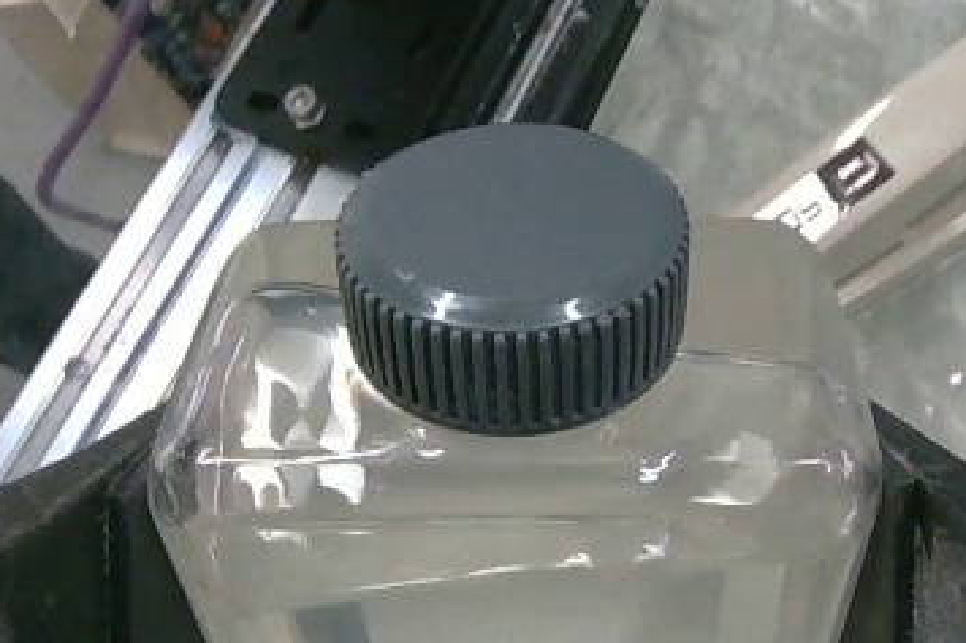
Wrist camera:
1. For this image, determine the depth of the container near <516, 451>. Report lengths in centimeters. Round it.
10 cm.
